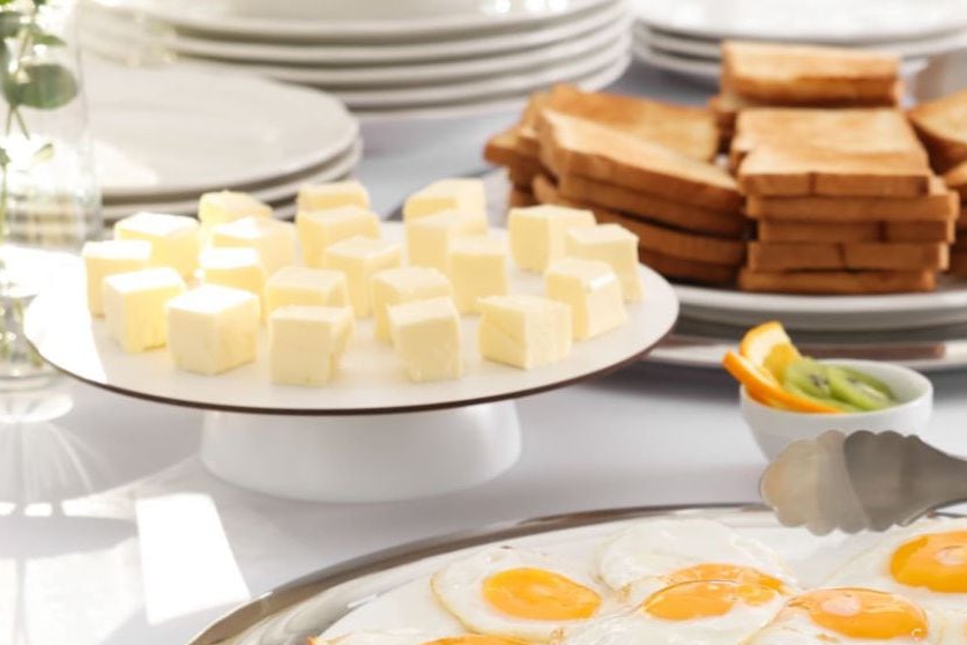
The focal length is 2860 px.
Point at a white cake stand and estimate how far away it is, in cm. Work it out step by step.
Pixel: (352, 409)
Edges: (46, 360), (641, 356)
Span in pixels = √((641 − 46)² + (360 − 356)²) = 595 px
True span ≈ 23.9 cm
Depth = focal length × true span / span in pixels = 2860 × 23.9 / 595 = 114.9 cm
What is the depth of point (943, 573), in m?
1.004
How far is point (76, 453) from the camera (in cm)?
120.7
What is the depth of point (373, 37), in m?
1.619
